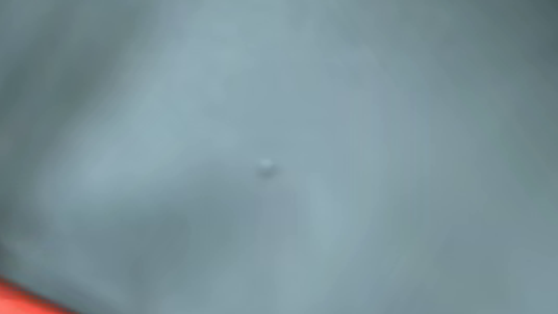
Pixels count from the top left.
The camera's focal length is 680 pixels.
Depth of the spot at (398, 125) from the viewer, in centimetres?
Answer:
about 22.8 centimetres
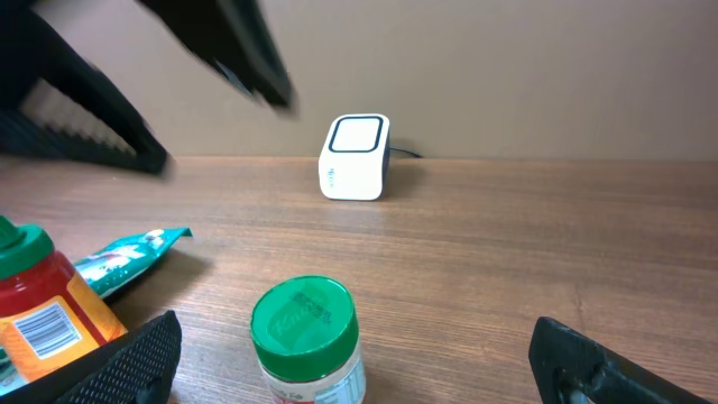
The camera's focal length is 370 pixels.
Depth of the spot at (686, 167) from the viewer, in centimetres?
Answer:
about 50.8 centimetres
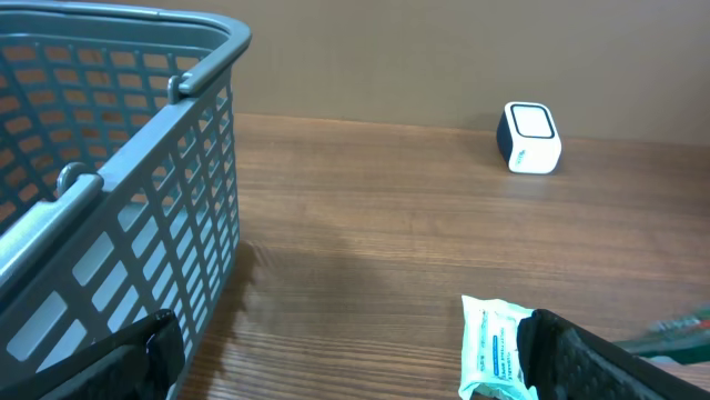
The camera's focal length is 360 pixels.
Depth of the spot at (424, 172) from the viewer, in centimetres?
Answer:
about 64.4 centimetres
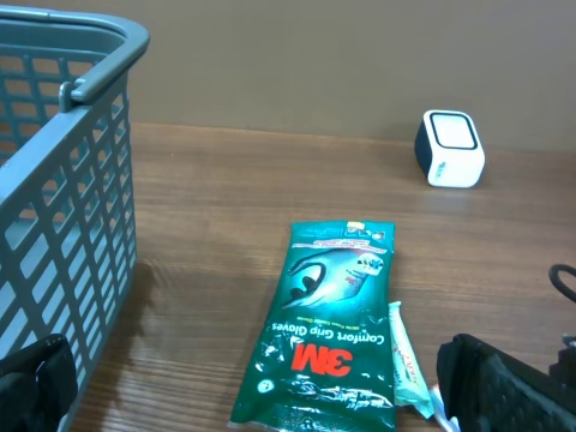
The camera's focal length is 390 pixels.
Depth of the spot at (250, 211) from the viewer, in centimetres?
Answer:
about 57.9 centimetres
